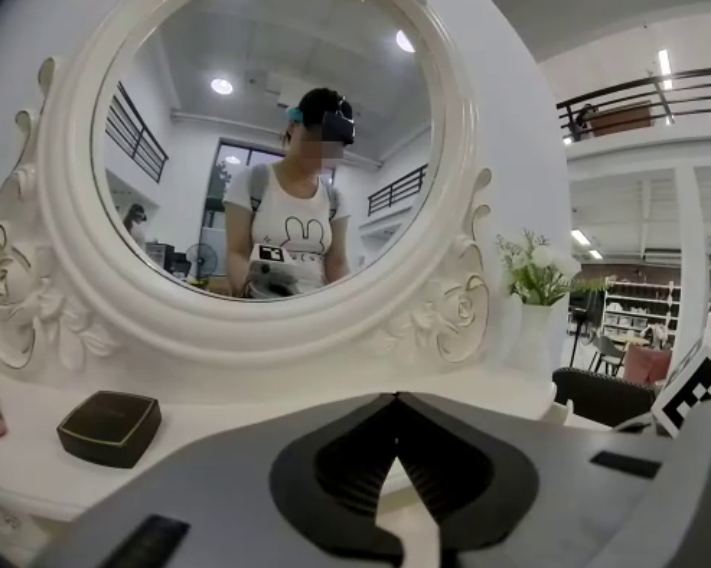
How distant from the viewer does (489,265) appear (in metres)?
0.320

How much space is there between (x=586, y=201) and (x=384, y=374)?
13.247ft

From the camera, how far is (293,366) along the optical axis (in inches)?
8.01

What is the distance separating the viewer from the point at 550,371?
10.96 inches

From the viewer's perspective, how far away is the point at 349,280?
0.716ft

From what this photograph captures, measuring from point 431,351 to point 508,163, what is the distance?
415mm

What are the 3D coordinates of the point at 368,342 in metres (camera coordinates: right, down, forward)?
(0.013, 0.064, 0.233)

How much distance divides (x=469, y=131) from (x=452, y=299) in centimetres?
26.8

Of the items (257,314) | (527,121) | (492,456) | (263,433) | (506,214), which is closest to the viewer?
(492,456)

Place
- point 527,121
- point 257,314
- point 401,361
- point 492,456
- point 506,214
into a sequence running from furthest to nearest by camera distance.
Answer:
1. point 527,121
2. point 506,214
3. point 401,361
4. point 257,314
5. point 492,456

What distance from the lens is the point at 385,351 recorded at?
24.4 centimetres

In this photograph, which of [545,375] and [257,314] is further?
[545,375]

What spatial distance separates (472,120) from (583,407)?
632 millimetres

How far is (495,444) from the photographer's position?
51 mm

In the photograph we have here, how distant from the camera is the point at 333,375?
22.1 cm

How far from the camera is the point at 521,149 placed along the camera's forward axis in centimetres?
38.1

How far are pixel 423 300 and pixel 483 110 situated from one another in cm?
40.0

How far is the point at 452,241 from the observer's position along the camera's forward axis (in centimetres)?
25.9

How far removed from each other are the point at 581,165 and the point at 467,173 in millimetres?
3199

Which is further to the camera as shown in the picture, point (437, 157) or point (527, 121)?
point (527, 121)

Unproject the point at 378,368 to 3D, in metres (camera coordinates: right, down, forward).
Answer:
(0.025, 0.098, 0.241)

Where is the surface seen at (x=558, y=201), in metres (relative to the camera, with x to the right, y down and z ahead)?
(0.680, -0.290, 0.518)

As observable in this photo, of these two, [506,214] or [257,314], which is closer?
[257,314]
